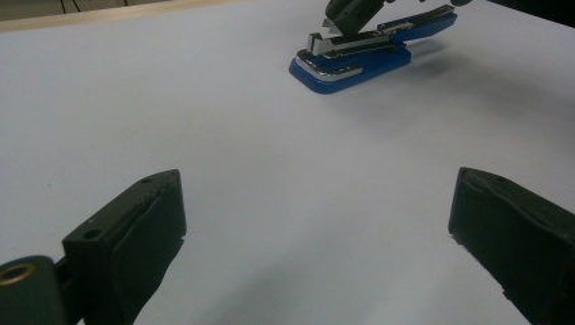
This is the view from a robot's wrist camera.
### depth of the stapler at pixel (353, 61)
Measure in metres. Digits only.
0.275

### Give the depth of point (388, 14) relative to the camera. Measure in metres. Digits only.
0.419

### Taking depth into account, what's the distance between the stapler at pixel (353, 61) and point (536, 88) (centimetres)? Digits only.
20.3

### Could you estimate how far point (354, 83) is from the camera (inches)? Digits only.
10.8

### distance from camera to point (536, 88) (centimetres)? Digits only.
30.6

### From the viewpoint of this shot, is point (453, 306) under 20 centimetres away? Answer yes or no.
yes

